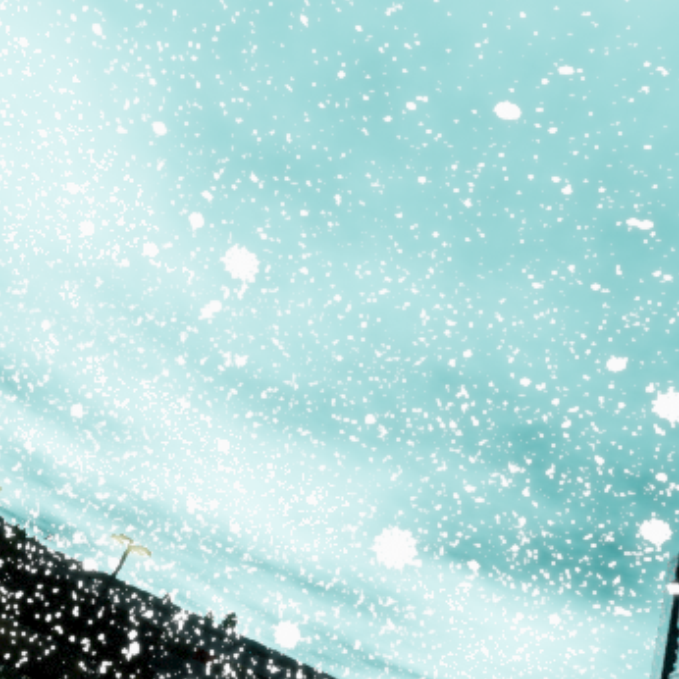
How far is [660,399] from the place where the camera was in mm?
2763

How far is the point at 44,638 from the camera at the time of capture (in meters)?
36.1

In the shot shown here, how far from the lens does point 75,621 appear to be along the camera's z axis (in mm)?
40932

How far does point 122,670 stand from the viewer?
39.2 metres

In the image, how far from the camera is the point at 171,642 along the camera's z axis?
50195 millimetres

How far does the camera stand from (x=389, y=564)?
235cm

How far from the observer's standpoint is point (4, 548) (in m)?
52.7
